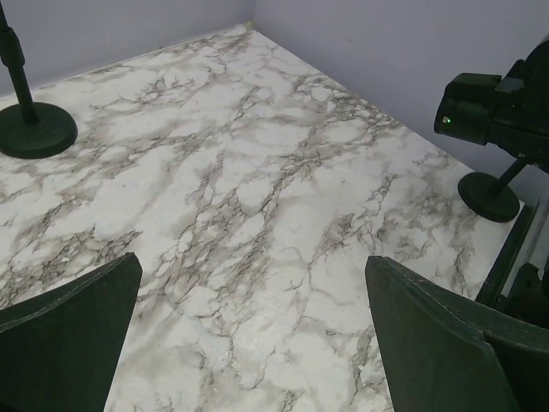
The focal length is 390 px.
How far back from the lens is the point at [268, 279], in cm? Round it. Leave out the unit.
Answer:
49
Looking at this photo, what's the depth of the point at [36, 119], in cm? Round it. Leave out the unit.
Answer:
54
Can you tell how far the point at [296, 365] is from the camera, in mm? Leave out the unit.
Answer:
424
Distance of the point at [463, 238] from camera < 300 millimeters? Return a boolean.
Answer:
False
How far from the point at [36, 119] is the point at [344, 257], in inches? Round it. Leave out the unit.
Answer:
18
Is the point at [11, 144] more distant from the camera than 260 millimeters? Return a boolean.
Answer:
True
